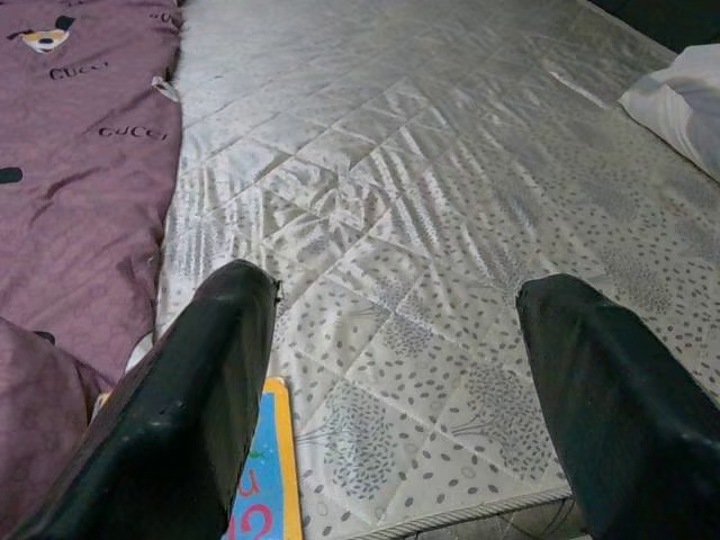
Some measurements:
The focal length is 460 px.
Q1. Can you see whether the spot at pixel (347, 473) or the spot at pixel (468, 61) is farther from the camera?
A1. The spot at pixel (468, 61).

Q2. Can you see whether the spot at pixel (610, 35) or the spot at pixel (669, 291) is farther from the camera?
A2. The spot at pixel (610, 35).

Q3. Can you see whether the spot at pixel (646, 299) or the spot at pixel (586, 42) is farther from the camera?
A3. The spot at pixel (586, 42).

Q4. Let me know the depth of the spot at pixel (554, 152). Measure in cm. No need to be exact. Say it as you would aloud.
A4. Seventy-eight centimetres.

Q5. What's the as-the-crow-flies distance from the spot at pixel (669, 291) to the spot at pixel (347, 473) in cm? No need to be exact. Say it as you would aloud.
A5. Forty-five centimetres.

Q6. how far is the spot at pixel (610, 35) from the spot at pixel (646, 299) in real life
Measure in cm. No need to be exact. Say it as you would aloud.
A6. Ninety centimetres.

